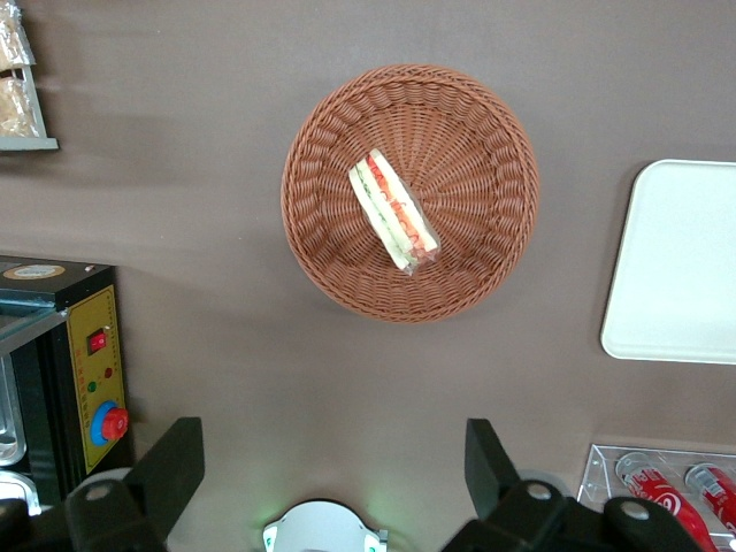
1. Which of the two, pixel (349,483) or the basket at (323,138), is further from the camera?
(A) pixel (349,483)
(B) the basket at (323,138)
A
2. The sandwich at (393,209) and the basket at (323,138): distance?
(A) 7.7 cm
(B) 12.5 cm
B
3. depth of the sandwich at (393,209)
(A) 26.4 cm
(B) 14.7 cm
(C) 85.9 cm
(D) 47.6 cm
D
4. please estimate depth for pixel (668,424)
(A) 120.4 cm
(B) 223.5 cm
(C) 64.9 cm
C
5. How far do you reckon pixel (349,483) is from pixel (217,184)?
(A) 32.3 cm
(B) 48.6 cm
B
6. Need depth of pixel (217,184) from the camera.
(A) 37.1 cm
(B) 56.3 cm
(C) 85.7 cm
B
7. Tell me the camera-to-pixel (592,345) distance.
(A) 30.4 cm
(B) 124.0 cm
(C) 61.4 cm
C
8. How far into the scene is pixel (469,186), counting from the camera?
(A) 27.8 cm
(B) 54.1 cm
B
